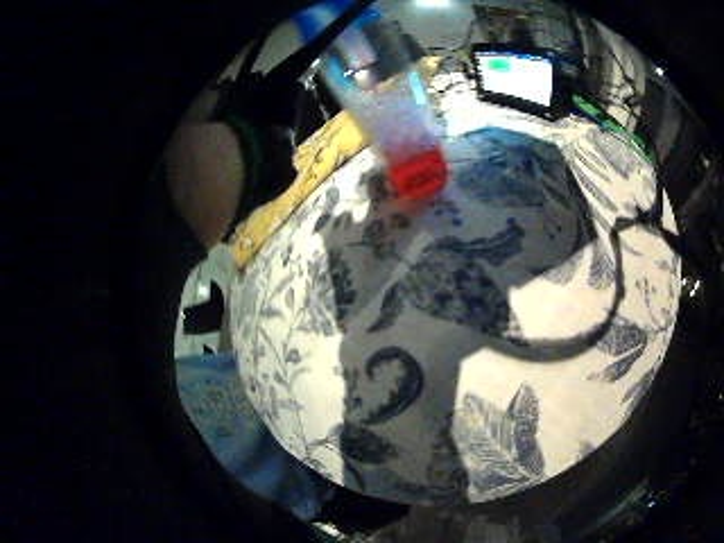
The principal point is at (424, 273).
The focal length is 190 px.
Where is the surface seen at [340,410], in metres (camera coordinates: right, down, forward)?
(-0.065, 0.105, 0.107)

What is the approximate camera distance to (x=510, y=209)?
120 mm

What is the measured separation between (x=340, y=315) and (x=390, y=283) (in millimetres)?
49

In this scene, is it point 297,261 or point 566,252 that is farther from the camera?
point 297,261

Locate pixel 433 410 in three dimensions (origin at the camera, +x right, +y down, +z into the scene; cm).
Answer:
(0.5, 8.3, 9.2)

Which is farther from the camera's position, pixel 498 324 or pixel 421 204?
pixel 421 204

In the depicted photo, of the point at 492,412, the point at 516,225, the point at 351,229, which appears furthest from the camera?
the point at 351,229

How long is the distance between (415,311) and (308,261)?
131 mm

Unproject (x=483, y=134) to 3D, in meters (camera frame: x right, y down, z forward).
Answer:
(0.063, -0.151, 0.157)

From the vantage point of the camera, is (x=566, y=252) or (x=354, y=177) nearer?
(x=566, y=252)

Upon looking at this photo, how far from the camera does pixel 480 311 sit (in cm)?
10.5

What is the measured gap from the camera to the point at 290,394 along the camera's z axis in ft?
0.41

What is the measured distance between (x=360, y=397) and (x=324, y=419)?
2.02 inches

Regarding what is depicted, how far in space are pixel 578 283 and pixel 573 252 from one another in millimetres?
22

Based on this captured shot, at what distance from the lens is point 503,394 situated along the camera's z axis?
0.09 metres

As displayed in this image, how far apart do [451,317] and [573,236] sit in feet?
0.33

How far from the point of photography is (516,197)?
12.2 cm

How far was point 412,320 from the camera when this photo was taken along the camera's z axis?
0.381 ft

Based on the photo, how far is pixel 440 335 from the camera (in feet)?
0.35

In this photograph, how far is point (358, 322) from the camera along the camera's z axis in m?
0.13

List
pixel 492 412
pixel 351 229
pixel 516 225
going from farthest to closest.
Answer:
pixel 351 229 > pixel 516 225 > pixel 492 412

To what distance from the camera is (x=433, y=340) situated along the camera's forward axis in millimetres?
108

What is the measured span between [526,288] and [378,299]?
9.8 centimetres
